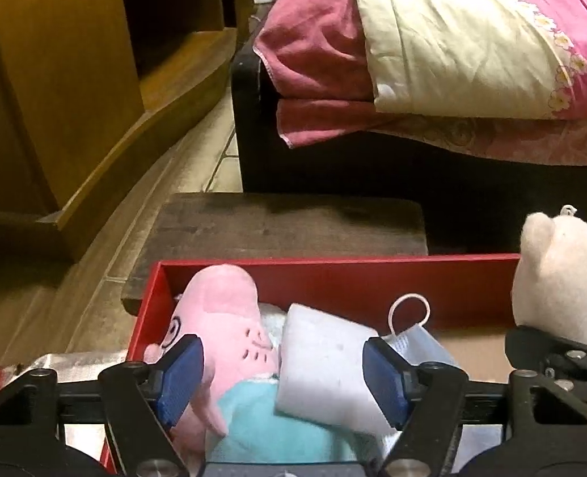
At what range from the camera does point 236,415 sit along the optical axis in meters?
0.180

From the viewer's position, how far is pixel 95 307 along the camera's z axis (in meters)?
0.643

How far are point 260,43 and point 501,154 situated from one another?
0.256 m

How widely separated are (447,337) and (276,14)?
343 millimetres

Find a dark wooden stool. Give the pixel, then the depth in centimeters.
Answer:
[287,223], 41.0 centimeters

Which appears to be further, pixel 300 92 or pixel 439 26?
pixel 300 92

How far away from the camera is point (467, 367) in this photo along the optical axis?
281 millimetres

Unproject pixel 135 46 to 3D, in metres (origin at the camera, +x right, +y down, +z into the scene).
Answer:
(-0.502, -0.618, 1.195)

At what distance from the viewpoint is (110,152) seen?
2.450 feet

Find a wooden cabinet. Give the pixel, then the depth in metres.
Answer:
(20, 53), 0.462 metres

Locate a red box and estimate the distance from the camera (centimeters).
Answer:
(343, 271), 27.5 centimeters

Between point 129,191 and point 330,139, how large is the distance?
0.609m

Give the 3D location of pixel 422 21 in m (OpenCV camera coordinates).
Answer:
(0.114, -0.191, 0.328)

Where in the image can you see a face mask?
(417, 340)

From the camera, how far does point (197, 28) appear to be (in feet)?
4.270

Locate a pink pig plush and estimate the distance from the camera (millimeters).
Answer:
(224, 320), 222 millimeters

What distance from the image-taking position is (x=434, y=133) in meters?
0.378

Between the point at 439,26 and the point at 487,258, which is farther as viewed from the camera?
the point at 439,26

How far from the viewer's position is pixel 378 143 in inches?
15.55

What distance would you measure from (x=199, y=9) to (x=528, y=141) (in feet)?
4.068

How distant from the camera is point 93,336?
60.2 cm

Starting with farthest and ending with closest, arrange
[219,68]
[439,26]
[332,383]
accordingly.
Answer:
[219,68], [439,26], [332,383]

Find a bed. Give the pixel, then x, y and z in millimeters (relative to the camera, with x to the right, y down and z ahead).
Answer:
(514, 36), at (196, -180, 308)
